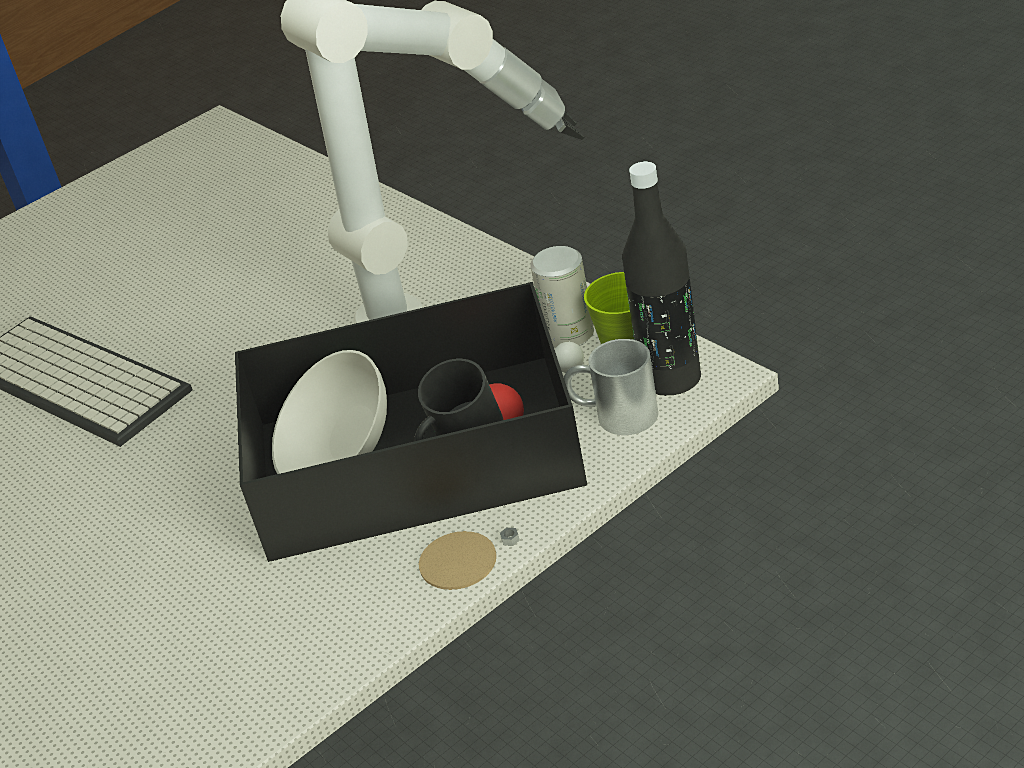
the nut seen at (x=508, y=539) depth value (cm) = 175
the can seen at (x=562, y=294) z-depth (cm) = 197
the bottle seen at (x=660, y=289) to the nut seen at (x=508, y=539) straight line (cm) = 34
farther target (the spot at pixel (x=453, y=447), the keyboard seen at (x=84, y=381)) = keyboard seen at (x=84, y=381)
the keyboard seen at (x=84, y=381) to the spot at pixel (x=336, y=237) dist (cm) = 41
